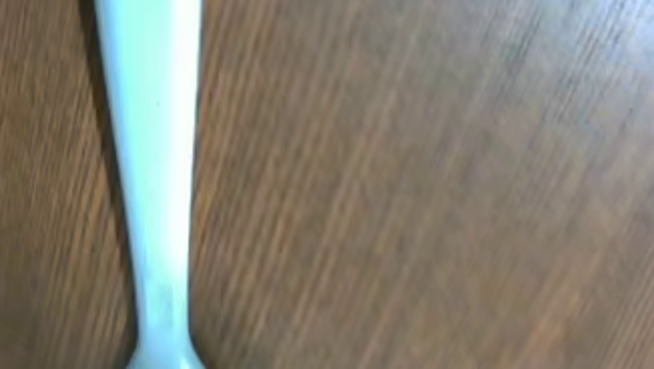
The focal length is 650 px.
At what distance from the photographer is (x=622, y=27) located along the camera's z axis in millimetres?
150

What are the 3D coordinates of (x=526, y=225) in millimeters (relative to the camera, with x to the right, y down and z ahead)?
(45, 10, 160)

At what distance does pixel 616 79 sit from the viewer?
153mm

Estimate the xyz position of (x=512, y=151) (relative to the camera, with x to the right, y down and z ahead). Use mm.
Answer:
(40, -7, 154)

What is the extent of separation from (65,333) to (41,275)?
16 millimetres

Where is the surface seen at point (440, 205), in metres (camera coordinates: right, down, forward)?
(0.025, 0.005, 0.156)

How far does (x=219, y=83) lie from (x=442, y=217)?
2.35 inches

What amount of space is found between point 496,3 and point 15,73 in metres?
0.103

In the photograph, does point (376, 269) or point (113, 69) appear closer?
point (113, 69)

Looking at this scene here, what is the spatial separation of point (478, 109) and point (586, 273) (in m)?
0.049

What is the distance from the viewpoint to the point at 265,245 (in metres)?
0.152

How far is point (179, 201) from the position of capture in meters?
0.141

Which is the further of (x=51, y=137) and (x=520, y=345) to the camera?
(x=520, y=345)

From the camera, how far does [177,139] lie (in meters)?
0.136

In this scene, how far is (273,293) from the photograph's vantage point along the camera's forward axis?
0.156 metres

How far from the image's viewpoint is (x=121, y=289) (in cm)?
15.0

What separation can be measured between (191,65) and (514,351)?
0.105 metres

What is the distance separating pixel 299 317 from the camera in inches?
6.23

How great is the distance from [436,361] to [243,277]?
0.053 m

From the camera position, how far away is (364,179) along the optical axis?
151 millimetres
